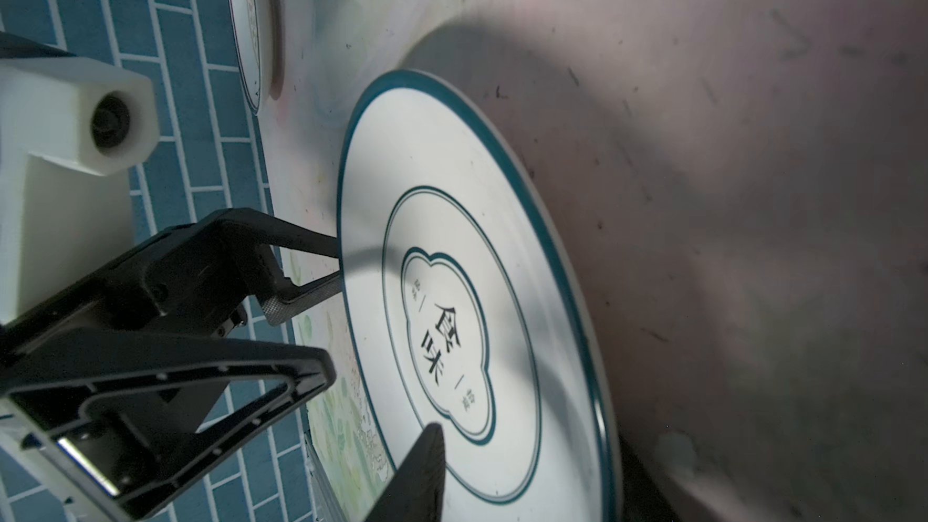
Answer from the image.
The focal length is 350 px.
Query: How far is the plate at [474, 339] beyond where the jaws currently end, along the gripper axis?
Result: approx. 0.03 m
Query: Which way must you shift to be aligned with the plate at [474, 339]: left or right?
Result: left
